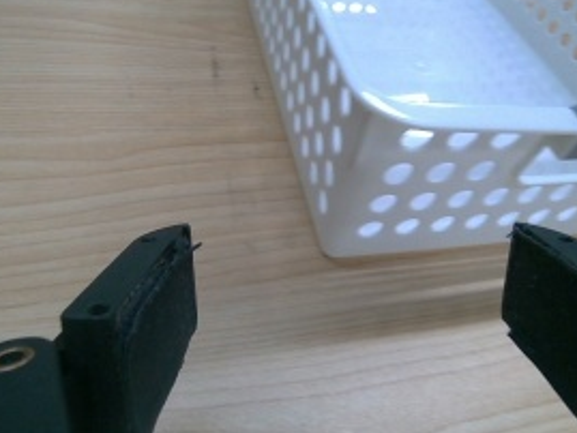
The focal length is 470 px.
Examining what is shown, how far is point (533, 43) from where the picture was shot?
30.9cm

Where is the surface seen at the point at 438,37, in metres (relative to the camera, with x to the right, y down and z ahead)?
(0.101, -0.120, 0.312)

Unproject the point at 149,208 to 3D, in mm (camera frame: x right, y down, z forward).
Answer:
(-57, -3, 193)

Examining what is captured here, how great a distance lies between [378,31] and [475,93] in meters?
0.075

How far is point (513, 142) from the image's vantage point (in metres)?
0.139

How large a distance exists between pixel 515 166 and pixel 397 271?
63mm

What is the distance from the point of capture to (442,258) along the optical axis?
0.651ft

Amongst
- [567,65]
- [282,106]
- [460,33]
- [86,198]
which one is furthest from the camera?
[460,33]

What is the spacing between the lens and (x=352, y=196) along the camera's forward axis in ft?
0.504

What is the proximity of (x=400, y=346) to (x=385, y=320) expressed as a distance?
0.44 inches

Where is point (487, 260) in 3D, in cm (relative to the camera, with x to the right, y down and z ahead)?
(8.8, 1.9, 20.1)

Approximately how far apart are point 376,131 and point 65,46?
20.0 centimetres

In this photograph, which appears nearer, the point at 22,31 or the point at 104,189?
the point at 104,189

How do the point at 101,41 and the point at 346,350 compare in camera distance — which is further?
the point at 101,41

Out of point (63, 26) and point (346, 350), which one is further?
point (63, 26)

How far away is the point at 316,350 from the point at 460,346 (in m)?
0.056

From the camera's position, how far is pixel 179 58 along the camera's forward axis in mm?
260

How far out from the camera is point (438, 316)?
18.0cm

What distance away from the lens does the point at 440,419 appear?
0.507 feet

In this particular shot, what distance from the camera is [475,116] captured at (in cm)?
13.1

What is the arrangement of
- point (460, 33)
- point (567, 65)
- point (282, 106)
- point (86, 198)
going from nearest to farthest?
point (86, 198)
point (282, 106)
point (567, 65)
point (460, 33)

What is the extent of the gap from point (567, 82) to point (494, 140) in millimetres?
194

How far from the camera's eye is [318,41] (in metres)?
0.164
